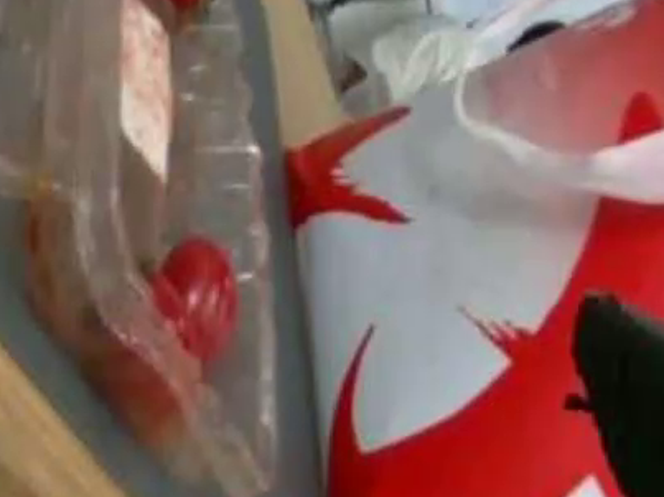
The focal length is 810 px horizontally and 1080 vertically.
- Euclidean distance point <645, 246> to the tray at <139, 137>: 21.6 cm
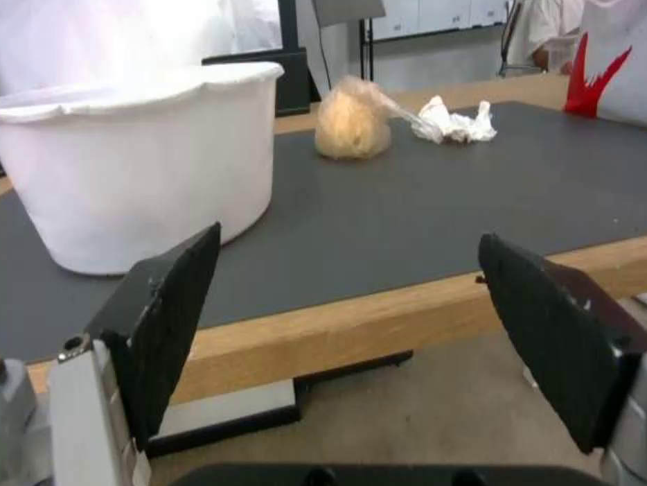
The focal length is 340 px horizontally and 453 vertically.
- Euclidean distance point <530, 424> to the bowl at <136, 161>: 123.8 cm
